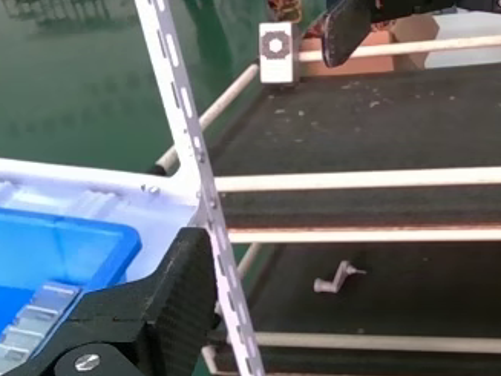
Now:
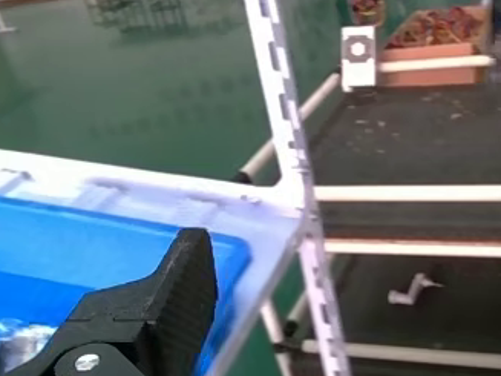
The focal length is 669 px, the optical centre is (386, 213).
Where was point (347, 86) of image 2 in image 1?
[265, 79]
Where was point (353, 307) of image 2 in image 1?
[278, 297]
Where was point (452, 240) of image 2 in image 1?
[370, 225]
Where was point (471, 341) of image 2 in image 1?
[395, 325]
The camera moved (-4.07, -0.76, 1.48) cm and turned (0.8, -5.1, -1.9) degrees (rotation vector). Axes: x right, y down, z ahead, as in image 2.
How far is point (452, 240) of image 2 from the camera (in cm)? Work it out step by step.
Match in image 1: (370, 225)
Lens distortion: small
Without the rotation = (370, 225) rotated by (-0.8, 5.1, 1.9) degrees = (429, 235)
Parallax in x = 429 - 452 = -23 px
Pixels from centre = 429 - 386 = 43 px
Depth = (focal length × move right - pixels from centre × move ahead) / parallax = (669 × (-4.07) - 43 × 1.48) / (-23) = (-2722.83 - 63.64) / (-23) = -2786.47 / (-23) = 121.2 cm
